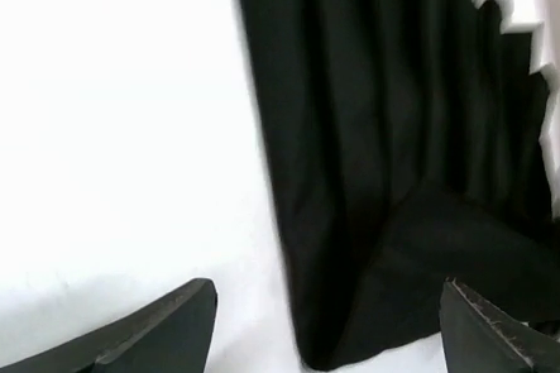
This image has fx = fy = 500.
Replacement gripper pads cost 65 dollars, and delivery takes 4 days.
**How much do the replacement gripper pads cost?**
The replacement gripper pads cost 65 dollars.

**Distance the end effector must still advance to draw level with the point located at (391, 170), in cm?**
14.3 cm.

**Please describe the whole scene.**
A piece of black fabric with soft folds lies on a bright white surface. Two dark gripper fingers reach in from the bottom of the view, and there is a jagged pale edge at the upper right.

**Tell me if the point located at (391, 170) is further right than the fingers. Reply YES or NO.**
YES.

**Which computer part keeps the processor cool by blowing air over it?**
A cooling fan

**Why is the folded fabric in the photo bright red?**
The fabric isn't red; it is black.

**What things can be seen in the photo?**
Dark fabric, a pale surface, two gripper fingers

